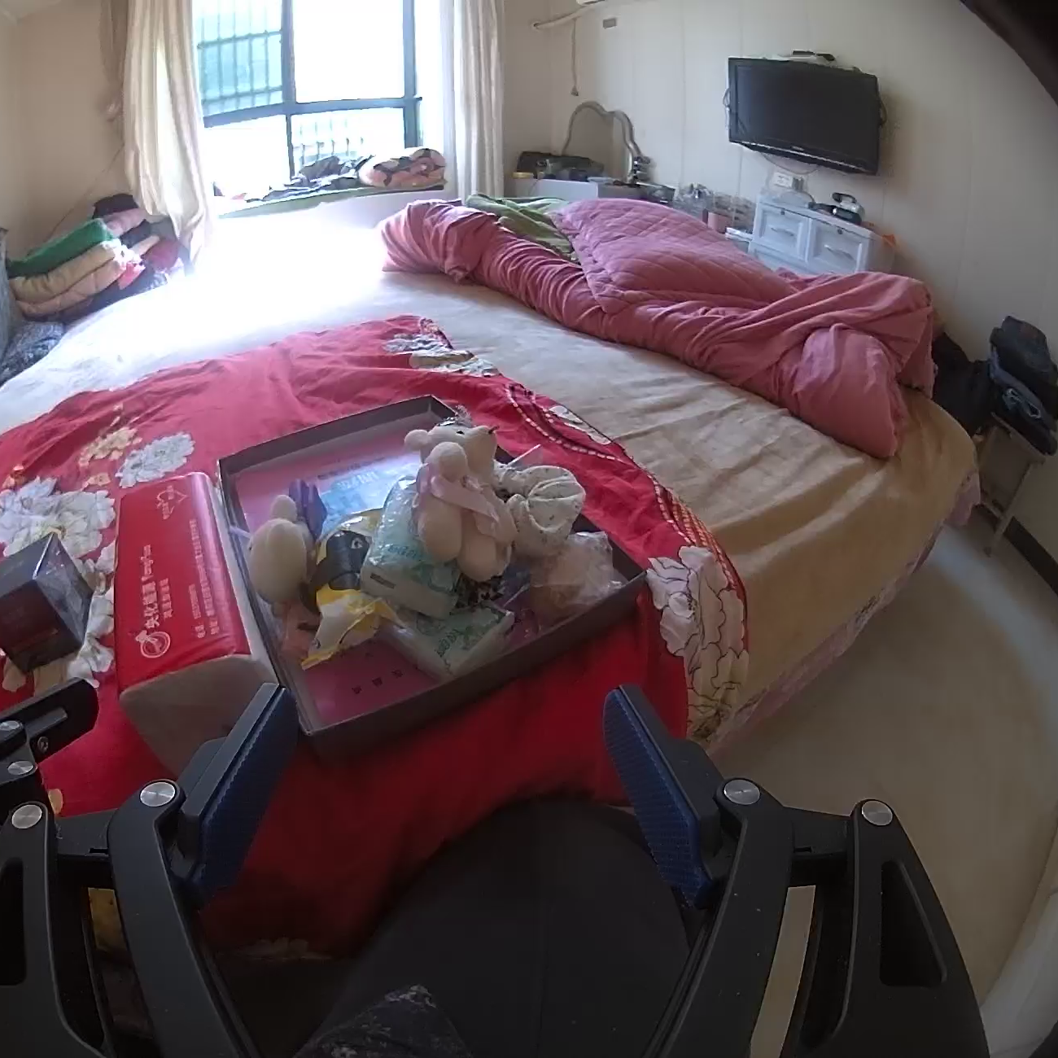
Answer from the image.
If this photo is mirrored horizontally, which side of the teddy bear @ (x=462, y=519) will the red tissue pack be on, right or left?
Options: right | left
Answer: right
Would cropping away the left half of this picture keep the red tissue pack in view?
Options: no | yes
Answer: no
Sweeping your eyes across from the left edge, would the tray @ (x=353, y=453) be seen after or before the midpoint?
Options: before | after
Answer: before
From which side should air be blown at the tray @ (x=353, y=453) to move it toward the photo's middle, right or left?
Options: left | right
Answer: left
